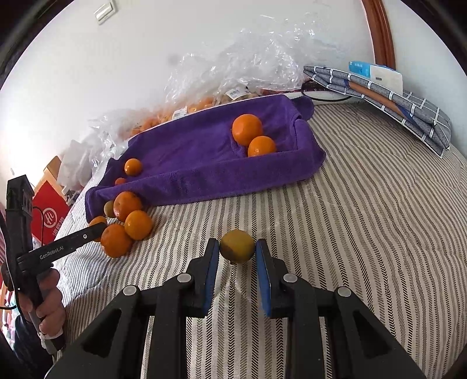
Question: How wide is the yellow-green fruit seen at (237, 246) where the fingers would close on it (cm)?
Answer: ~2.4 cm.

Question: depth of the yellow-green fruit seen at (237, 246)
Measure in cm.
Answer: ~11.1 cm.

